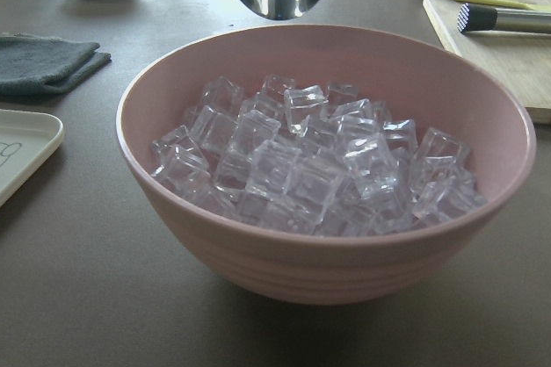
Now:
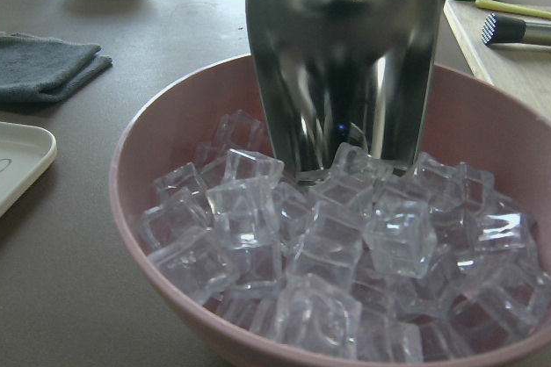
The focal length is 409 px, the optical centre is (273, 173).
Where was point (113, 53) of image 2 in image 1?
[112, 49]
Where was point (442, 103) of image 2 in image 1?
[413, 72]
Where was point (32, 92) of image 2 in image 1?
[39, 84]
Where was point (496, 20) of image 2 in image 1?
[469, 9]
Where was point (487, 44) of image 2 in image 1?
[462, 32]
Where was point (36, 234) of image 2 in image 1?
[49, 205]
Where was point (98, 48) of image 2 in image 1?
[97, 45]
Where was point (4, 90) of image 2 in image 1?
[12, 83]
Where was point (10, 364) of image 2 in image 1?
[33, 311]
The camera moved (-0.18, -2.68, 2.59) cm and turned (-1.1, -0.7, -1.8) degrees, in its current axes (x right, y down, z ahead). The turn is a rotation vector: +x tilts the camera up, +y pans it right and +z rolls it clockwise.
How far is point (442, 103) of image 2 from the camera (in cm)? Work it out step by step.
Same point in image 1: (413, 72)
Lens distortion: small
With the camera's turn undone = (413, 72) rotated by (1.1, 0.7, 1.8) degrees = (423, 68)
Disparity in y = 68 − 103 = -35 px
Pixels from centre = 68 − 173 = -105 px
Depth = (focal length × move down − pixels from centre × move ahead) ÷ disparity = (409 × (-2.68) − (-105) × 2.59) ÷ (-35) = (-1096.12 − (-271.95)) ÷ (-35) = -824.17 ÷ (-35) = 23.5 cm
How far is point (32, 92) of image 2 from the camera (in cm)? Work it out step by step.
Same point in image 1: (39, 84)
Lens distortion: small
With the camera's turn undone = (39, 84) rotated by (1.1, 0.7, 1.8) degrees = (48, 69)
Disparity in y = 69 − 92 = -23 px
Pixels from centre = 69 − 173 = -104 px
Depth = (focal length × move down − pixels from centre × move ahead) ÷ disparity = (409 × (-2.68) − (-104) × 2.59) ÷ (-23) = (-1096.12 − (-269.36)) ÷ (-23) = -826.76 ÷ (-23) = 35.9 cm
